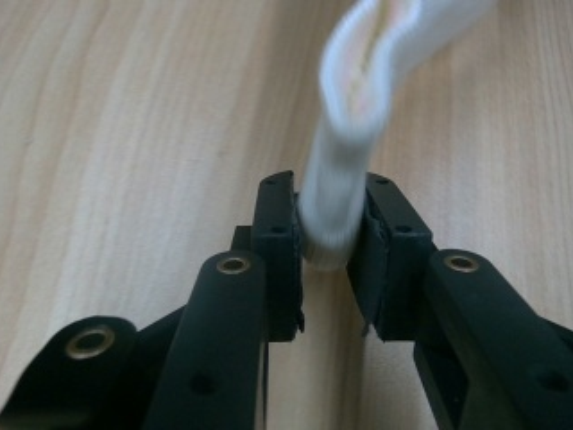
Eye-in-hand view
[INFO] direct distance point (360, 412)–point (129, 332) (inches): 2.7
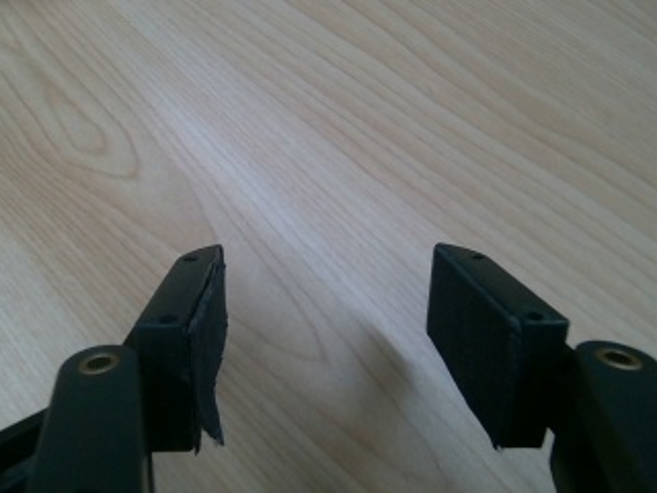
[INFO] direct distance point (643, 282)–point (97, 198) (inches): 6.4
